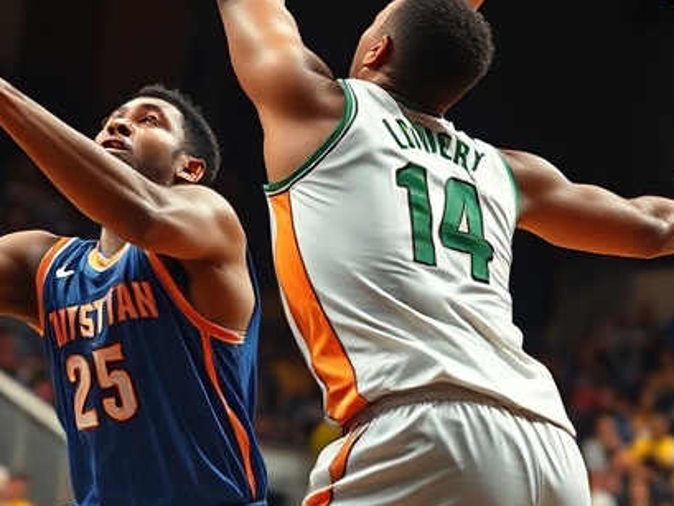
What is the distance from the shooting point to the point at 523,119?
24.1 metres

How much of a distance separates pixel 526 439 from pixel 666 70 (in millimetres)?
21250

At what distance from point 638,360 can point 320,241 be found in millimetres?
17764

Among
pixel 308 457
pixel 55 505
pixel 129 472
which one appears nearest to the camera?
pixel 129 472

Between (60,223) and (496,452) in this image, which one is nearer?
(496,452)

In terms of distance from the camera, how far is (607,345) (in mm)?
21920

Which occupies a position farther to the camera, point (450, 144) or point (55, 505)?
point (55, 505)

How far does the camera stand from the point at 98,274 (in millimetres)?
4561

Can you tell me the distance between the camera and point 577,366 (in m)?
21.7

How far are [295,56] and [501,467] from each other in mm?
936

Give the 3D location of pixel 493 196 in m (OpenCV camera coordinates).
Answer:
(0.33, -0.12, 3.96)

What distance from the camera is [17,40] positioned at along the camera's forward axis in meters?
22.3

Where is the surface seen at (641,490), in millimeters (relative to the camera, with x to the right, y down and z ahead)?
(2598, 2023, 16009)

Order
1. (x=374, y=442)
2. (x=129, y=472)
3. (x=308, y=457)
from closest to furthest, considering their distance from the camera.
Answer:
(x=374, y=442), (x=129, y=472), (x=308, y=457)

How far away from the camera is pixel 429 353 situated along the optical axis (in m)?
3.62

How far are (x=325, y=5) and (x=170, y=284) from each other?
18.7 m

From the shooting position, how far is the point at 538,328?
2395 centimetres

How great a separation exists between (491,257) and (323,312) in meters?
0.40

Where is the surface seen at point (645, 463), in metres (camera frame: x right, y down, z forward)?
(2.89, 1.98, 17.61)

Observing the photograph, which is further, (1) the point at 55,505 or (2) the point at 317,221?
(1) the point at 55,505

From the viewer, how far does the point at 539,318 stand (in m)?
24.1

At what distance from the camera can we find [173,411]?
4.34 m

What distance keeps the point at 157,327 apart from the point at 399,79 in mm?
892
